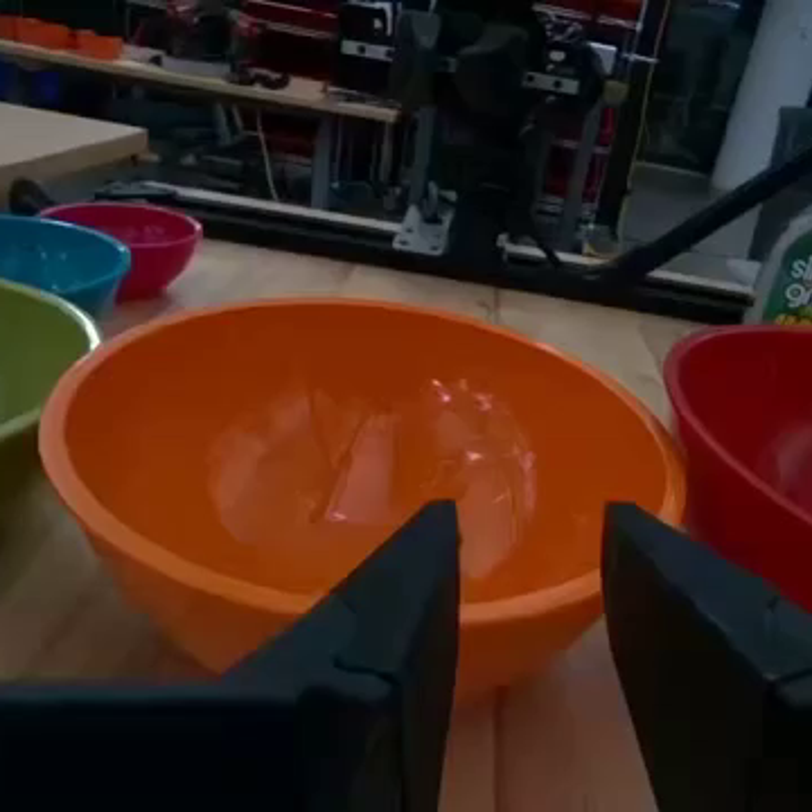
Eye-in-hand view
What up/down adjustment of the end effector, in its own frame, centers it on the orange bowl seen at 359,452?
You'd move 8.2 cm down.
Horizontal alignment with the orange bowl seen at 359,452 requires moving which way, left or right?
That's left.
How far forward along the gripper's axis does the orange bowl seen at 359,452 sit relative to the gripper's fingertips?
Still 22.5 cm.
